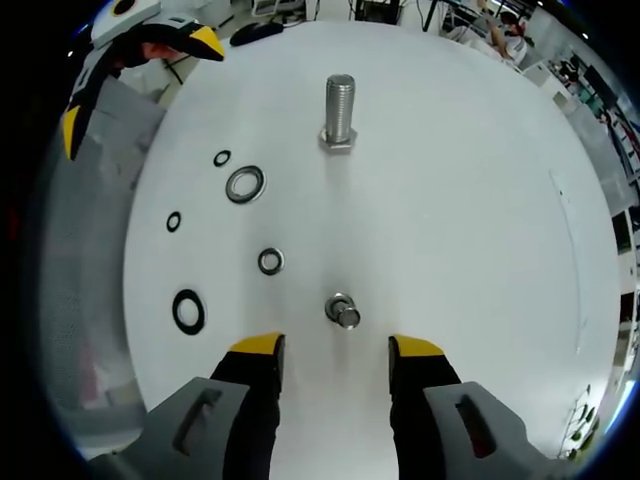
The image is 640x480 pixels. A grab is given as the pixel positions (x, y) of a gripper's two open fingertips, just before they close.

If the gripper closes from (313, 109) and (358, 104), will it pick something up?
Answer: Yes

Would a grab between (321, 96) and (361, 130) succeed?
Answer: Yes

